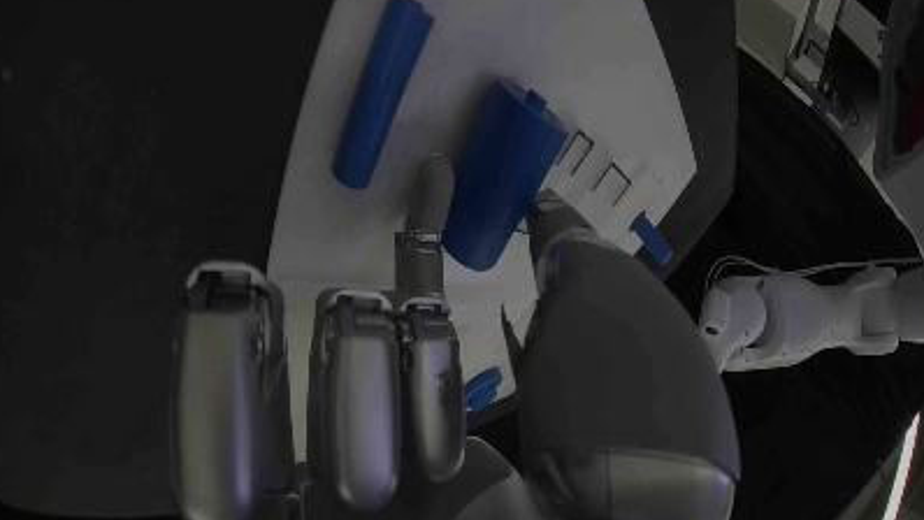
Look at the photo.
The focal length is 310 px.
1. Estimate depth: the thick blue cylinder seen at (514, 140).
10.8 cm
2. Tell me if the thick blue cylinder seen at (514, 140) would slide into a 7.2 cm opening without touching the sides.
yep
